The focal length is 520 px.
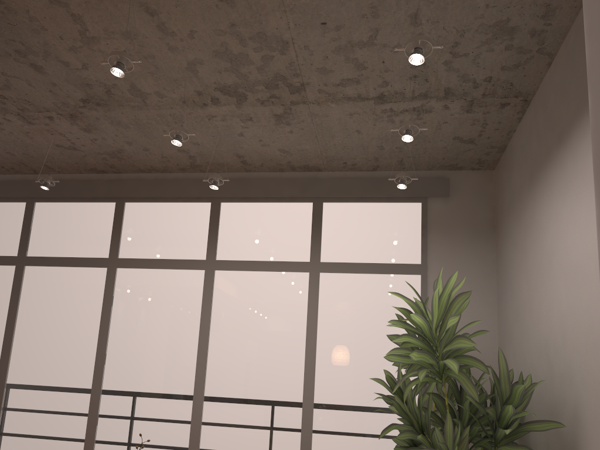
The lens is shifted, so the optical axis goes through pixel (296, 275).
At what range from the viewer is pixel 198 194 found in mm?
5141

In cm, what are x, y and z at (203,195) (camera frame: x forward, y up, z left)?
(513, 79, 92)

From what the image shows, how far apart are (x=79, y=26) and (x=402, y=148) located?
2625 millimetres

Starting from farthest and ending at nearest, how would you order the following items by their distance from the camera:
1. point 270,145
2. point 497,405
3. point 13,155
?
point 13,155 > point 270,145 > point 497,405

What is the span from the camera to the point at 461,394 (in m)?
3.31

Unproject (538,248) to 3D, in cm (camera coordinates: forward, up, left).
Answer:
(338, 18, -158)

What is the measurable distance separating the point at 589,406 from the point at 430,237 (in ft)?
8.07

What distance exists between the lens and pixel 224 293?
4.93 m

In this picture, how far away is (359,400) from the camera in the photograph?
4539 millimetres

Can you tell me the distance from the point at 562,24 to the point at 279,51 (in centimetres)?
162

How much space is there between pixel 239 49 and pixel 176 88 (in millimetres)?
708

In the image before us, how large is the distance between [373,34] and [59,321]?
398cm

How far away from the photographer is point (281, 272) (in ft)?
16.0

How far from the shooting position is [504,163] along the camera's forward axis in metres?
4.39

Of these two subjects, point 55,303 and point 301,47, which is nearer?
point 301,47

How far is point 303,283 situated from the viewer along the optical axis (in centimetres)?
483

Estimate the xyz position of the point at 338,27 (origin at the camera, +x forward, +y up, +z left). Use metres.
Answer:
(2.97, 1.42, -0.25)

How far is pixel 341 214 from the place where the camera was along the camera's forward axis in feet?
16.1

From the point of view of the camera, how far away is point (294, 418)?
4.60m

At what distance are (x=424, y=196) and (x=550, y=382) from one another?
7.28 ft

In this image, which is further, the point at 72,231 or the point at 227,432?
the point at 72,231

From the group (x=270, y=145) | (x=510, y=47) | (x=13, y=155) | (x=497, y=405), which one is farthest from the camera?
(x=13, y=155)

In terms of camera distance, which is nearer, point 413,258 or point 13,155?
point 413,258
